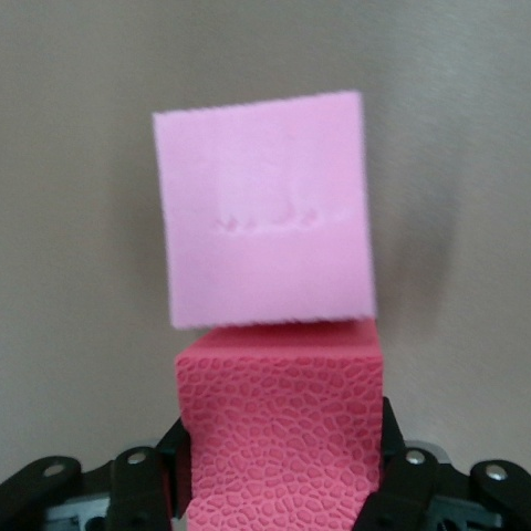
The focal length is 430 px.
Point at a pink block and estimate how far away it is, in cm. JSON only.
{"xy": [281, 401], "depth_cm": 12.3}
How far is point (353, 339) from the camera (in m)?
0.136
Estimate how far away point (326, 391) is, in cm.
12.2
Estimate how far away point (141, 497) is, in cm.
9.0
